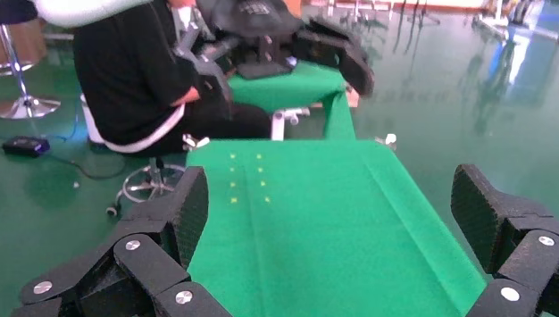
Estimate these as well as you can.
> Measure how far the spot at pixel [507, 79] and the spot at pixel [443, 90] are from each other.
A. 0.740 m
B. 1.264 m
A.
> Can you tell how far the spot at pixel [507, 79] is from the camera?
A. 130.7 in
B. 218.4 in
A.
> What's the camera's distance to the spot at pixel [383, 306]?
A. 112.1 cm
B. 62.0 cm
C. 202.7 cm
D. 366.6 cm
B.
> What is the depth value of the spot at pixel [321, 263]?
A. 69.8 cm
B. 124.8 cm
A.
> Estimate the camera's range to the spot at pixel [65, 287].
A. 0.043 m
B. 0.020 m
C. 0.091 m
C.
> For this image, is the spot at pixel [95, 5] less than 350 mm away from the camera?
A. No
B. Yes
A.
